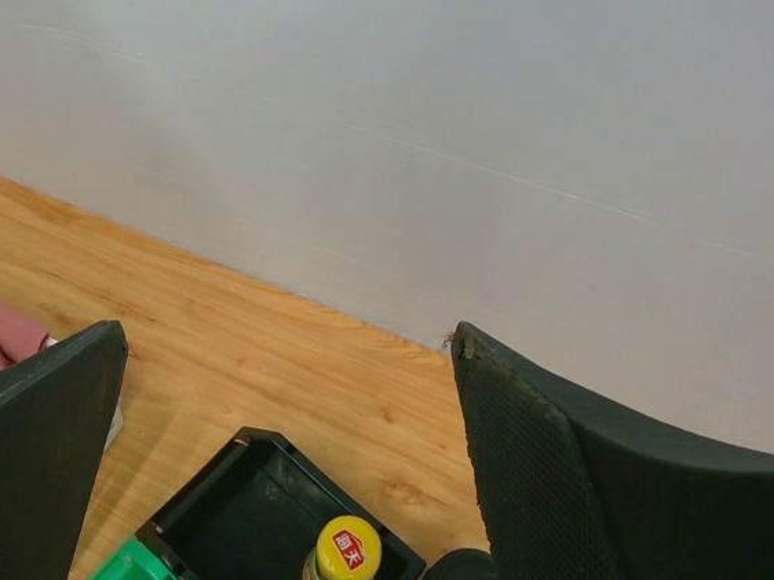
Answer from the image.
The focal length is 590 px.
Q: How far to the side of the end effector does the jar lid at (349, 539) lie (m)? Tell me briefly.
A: Should be 0.028m to the right.
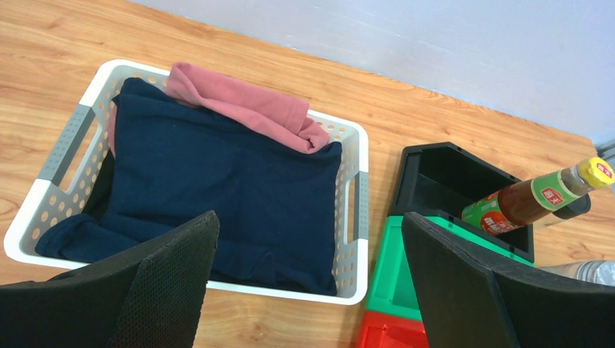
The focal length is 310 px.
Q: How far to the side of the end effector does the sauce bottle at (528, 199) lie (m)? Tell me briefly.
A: Should be 0.252m to the right.
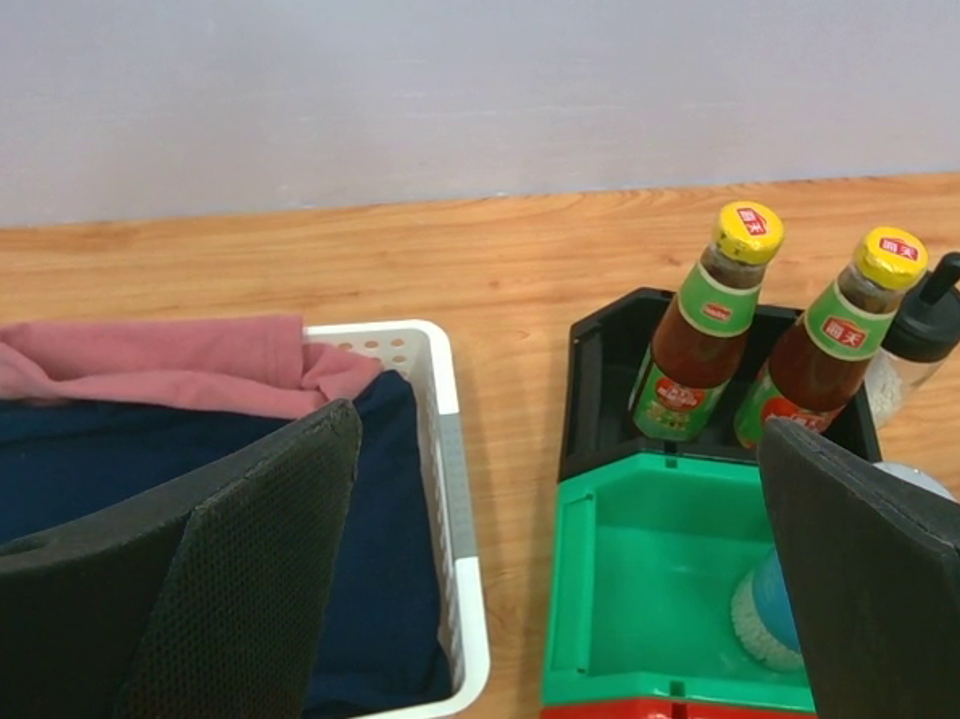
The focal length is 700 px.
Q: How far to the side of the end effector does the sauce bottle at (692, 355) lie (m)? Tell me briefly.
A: Should be 0.067m to the right.
